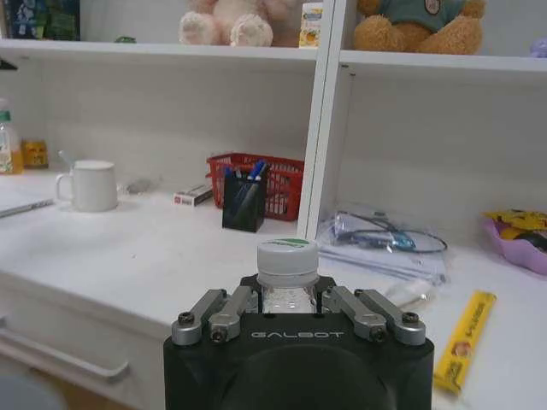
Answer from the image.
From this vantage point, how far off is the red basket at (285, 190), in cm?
71.9cm.
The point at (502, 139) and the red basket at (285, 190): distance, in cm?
47.5cm.
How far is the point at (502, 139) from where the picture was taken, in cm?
71.0cm.
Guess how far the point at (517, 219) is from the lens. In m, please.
0.643m.
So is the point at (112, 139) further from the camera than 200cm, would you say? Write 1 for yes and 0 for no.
0
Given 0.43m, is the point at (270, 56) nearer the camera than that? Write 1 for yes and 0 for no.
0
